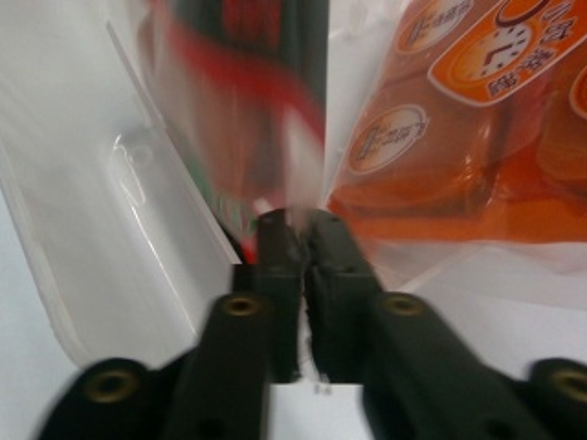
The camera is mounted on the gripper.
Depth of the orange bag near <499, 120> from the viewer? No need to be exact.
Answer:
13 cm.
Depth estimate for the surface at <46, 233>, please. No need to be exact.
Answer:
17 cm.
Camera distance of the surface at <554, 57>? No need to be exact.
Answer:
12 cm.
Tell me the distance between the camera and the surface at <129, 274>. No need to be exact.
Answer:
17 cm.
